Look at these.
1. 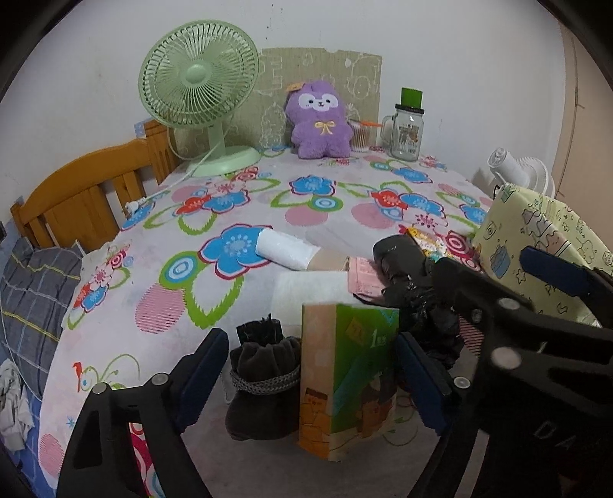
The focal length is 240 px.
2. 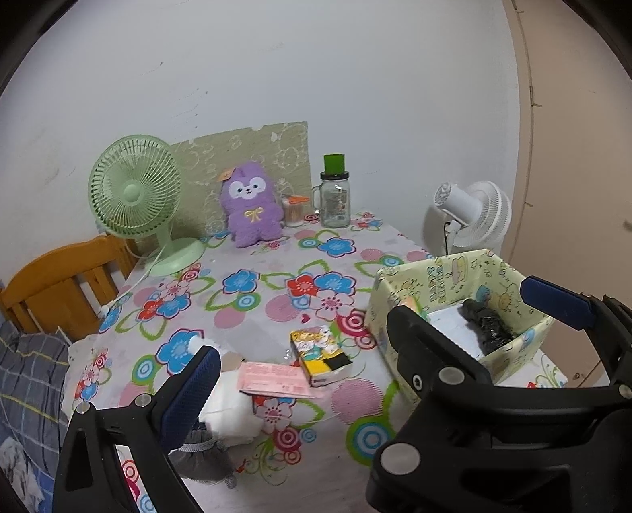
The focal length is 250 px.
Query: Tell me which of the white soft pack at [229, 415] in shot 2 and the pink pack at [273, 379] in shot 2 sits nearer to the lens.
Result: the white soft pack
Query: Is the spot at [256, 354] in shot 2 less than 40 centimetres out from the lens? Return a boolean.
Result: true
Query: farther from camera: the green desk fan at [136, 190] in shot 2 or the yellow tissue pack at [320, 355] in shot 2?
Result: the green desk fan
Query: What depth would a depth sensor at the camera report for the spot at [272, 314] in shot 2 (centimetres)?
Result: approx. 36.6 centimetres
